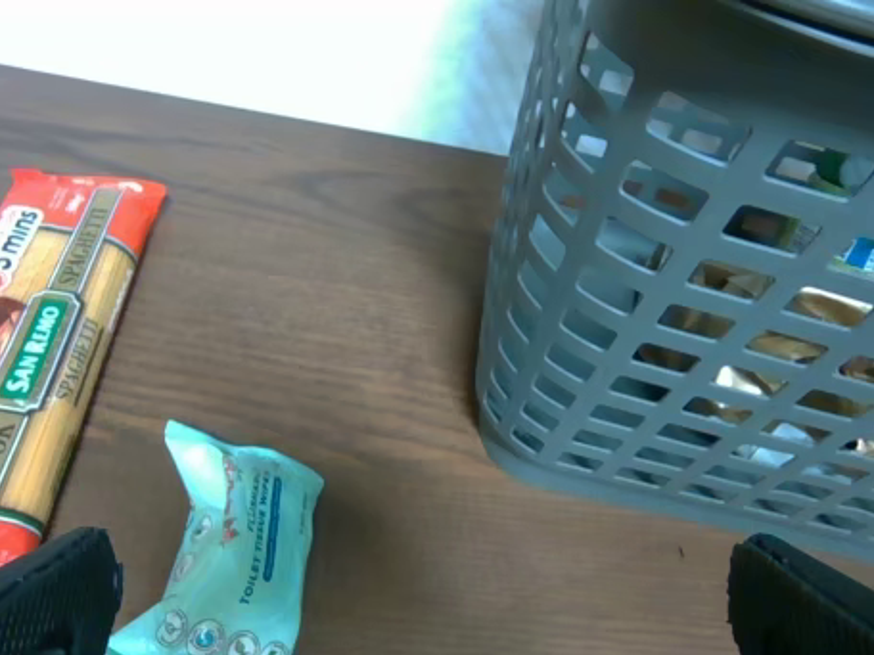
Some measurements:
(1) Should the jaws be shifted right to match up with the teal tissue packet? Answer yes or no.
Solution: no
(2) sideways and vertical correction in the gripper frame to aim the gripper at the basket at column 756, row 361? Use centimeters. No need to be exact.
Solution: right 13, down 4
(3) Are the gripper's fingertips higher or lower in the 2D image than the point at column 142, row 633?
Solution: higher
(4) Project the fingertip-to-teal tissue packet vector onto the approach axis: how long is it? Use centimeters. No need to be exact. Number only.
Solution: 9
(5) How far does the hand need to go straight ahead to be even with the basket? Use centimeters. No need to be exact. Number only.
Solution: 14
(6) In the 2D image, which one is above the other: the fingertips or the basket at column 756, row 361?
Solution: the basket at column 756, row 361
